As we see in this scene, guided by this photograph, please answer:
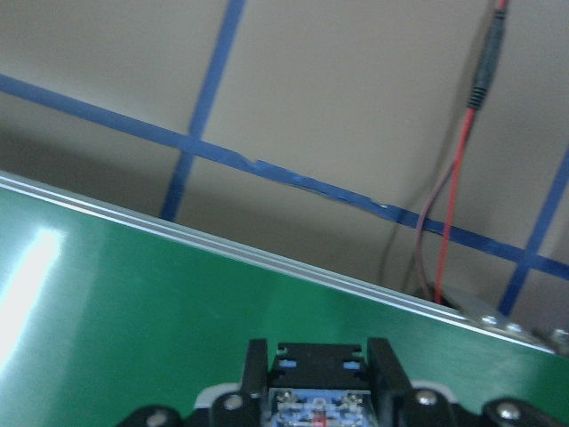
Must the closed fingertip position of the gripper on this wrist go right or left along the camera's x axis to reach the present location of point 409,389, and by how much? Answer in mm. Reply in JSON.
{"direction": "right", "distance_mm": 23}

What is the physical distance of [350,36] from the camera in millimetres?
254

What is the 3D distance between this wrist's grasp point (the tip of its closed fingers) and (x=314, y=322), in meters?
0.048

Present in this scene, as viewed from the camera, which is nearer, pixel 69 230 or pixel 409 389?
pixel 409 389

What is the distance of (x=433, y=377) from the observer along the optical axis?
0.214 meters

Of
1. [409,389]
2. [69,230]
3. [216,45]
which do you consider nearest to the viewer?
[409,389]

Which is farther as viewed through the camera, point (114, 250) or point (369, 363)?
point (114, 250)

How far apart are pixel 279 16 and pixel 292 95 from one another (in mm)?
47

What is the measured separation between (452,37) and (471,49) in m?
0.014

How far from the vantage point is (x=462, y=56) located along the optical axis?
0.258m

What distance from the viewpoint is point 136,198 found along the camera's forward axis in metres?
0.265

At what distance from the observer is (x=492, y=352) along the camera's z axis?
0.695ft

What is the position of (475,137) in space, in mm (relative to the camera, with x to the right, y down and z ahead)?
(121, -49, 266)

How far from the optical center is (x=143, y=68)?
0.253 m

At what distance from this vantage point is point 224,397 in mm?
113

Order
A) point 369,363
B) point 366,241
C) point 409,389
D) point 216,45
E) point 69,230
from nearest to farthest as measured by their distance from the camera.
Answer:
point 409,389, point 369,363, point 69,230, point 216,45, point 366,241

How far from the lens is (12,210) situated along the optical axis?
0.194 meters

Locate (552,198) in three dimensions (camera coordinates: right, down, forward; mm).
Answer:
(177, -10, 273)

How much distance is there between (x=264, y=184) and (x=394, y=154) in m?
0.086

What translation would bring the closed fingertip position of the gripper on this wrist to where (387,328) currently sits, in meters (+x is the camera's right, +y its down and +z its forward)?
(0.039, 0.001, 0.049)

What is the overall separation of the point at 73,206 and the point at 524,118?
27.0 cm

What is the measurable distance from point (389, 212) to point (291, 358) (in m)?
0.146

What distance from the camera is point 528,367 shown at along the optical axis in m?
0.214

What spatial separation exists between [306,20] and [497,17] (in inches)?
4.66

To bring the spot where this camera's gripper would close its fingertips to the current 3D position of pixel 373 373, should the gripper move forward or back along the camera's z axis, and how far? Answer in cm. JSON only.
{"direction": "back", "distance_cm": 2.0}

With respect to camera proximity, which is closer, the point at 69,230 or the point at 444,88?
the point at 69,230

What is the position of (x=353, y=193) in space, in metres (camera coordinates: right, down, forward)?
(0.044, -0.013, 0.269)
